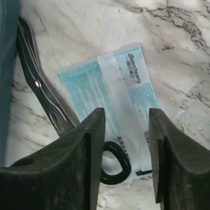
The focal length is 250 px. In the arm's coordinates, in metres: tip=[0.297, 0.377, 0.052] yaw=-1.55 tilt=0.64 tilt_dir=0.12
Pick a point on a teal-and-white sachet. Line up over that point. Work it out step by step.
Teal-and-white sachet: at (114, 92)
Going straight down, the gripper lands at: (131, 95)
Error right in the image ≈ -0.012 m
Error up in the image ≈ 0.002 m
Image right, in the arm's axes = (cos(yaw), sin(yaw)) = (cos(-1.55), sin(-1.55)) = (0.021, -1.000)
Image up, in the arm's axes = (-sin(yaw), cos(yaw)) = (1.000, 0.021)
Move = error right × image right + error up × image up = -0.012 × (0.021, -1.000) + 0.002 × (1.000, 0.021) = (0.002, 0.012) m
New position = tip + move = (0.297, 0.377) + (0.002, 0.012) = (0.299, 0.389) m
Distance to move = √(0.002² + 0.012²) = 0.012 m
Lined up before moving (within 0.02 m)? 0.012 < 0.02, so yes
